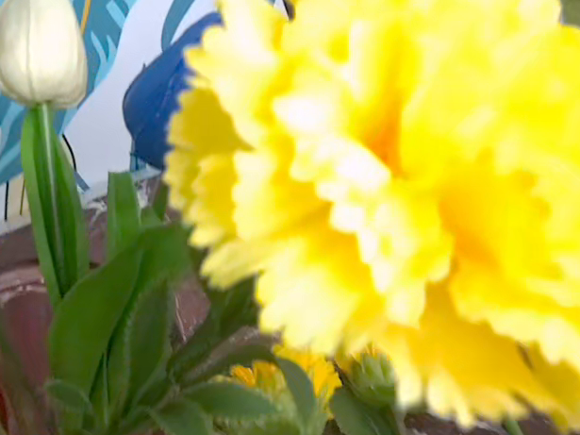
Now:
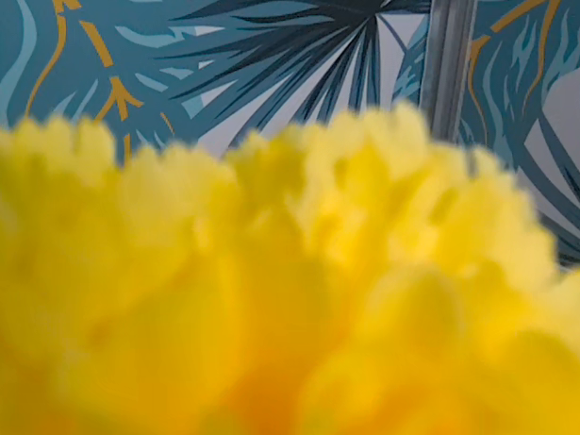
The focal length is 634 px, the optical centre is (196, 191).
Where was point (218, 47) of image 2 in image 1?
out of view
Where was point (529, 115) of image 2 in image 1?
out of view
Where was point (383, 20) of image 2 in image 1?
out of view
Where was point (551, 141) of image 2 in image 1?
out of view
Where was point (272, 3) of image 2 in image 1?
out of view
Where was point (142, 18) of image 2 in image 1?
out of view
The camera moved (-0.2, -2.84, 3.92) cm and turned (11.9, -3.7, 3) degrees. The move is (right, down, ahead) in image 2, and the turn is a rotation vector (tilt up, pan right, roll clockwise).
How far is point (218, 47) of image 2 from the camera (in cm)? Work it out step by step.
Same point in image 1: out of view, so can't triangulate
Depth ≈ 56.6 cm
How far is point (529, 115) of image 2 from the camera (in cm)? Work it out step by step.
Same point in image 1: out of view, so can't triangulate
Depth ≈ 67.7 cm
